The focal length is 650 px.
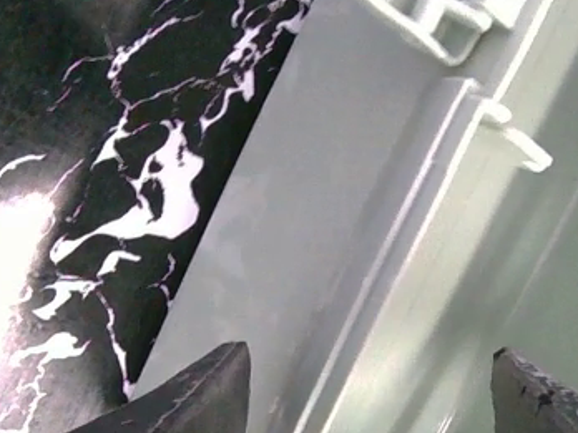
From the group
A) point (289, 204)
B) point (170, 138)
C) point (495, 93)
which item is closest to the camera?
point (495, 93)

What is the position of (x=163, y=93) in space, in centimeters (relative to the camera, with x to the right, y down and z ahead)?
(-3.9, -3.8, 21.5)

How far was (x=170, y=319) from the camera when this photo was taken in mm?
236

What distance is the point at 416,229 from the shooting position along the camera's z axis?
0.141 metres

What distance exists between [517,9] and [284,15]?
10.8 cm

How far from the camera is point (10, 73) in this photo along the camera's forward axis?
0.193 m

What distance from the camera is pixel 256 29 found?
0.223m

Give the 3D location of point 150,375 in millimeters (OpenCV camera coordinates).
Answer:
(-49, 57, 235)

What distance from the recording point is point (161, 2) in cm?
20.7

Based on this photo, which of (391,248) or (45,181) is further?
(45,181)

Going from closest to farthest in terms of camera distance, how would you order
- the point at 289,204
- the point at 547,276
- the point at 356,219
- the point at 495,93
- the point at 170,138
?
the point at 495,93 → the point at 356,219 → the point at 289,204 → the point at 170,138 → the point at 547,276

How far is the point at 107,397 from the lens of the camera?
0.777 ft

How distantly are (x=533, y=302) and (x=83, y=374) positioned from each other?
22.0 centimetres

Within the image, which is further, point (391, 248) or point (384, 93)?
point (384, 93)

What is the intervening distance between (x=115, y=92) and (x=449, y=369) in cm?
21.6

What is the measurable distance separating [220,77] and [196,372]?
12.6 cm

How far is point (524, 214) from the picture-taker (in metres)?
0.317

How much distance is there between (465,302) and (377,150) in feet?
0.600

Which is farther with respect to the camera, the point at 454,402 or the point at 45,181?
the point at 454,402

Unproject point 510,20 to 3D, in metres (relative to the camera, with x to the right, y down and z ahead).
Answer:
(0.046, -0.041, 0.134)

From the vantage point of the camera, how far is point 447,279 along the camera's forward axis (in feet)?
1.002

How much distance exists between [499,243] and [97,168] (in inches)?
7.70

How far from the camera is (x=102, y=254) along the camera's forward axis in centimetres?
22.1
